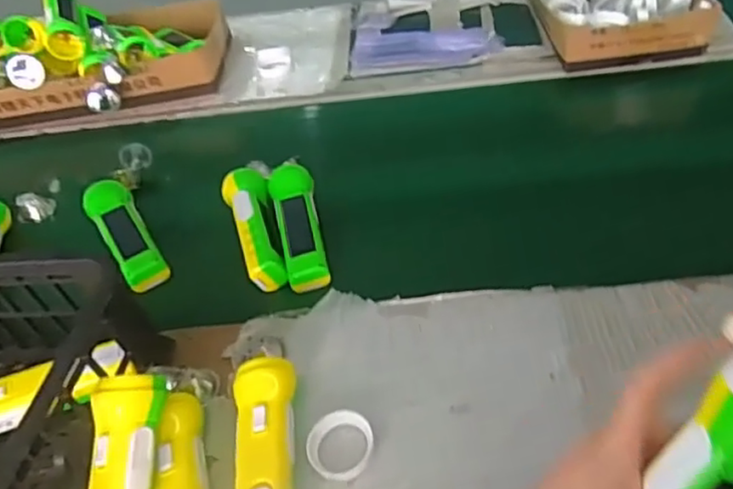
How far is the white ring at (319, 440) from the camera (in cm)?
50.7
